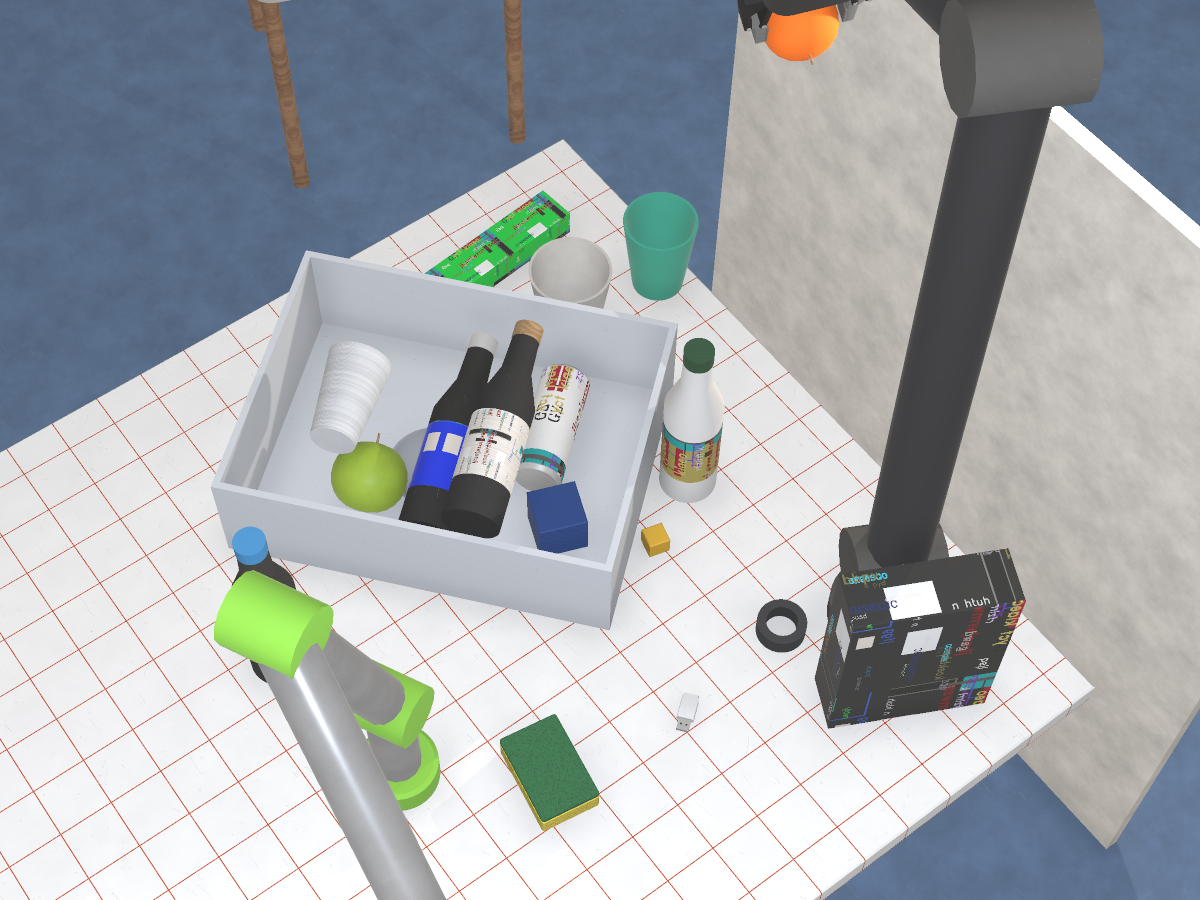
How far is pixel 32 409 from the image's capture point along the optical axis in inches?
122.04

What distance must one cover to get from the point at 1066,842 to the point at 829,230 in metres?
0.933

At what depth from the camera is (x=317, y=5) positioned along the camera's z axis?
3.581 meters

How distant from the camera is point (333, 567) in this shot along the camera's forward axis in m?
1.993

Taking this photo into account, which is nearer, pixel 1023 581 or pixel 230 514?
pixel 230 514

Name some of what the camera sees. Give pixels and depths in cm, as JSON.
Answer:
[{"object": "bottle", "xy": [447, 436], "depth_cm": 197.8}, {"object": "USB stick", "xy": [687, 711], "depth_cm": 191.0}]

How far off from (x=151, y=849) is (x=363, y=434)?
19.33 inches

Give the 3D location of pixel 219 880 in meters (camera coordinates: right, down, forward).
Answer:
(-0.352, 0.399, 1.822)

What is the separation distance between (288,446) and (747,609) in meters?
0.513

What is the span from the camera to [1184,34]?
3565mm

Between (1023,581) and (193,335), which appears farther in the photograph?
(193,335)

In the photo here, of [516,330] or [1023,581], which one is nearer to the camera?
[516,330]

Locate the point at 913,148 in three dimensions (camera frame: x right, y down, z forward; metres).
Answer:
(0.353, -0.340, 2.216)

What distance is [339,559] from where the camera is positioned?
197.5 cm

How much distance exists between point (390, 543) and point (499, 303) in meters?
0.295

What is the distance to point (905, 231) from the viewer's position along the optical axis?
7.619 ft

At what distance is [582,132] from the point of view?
342.3cm

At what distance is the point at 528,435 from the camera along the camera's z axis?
2.030 meters
